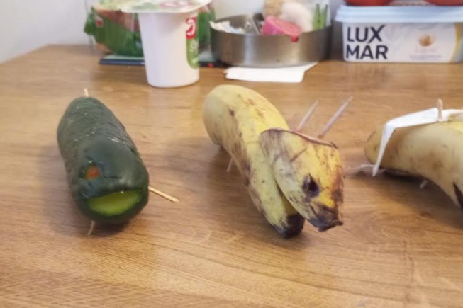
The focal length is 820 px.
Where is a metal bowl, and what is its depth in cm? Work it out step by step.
Position in the image: (267, 44)
Opposite edges: (211, 42), (328, 49)
Span in pixels = √((328 - 211)² + (49 - 42)²) = 117 px
Actual span ≈ 12.6 cm
Distance from the camera = focal length × actual span / span in pixels = 820 × 12.6 / 117 = 88.3 cm
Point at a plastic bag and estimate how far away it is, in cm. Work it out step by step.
Position in the image: (127, 24)
Opposite edges: (84, 24), (214, 18)
Span in pixels = √((214 - 84)² + (24 - 18)²) = 130 px
Actual span ≈ 14.9 cm
Distance from the camera = focal length × actual span / span in pixels = 820 × 14.9 / 130 = 94.0 cm
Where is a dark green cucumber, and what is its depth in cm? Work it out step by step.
Position in the image: (102, 163)
Opposite edges: (76, 99), (125, 221)
Span in pixels = √((125 - 76)² + (221 - 99)²) = 131 px
Actual span ≈ 8.9 cm
Distance from the camera = focal length × actual span / span in pixels = 820 × 8.9 / 131 = 55.7 cm
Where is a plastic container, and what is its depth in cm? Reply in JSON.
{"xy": [407, 31], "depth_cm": 85.1}
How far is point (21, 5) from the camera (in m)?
1.08
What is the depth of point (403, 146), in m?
0.60
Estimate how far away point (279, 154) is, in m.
0.53
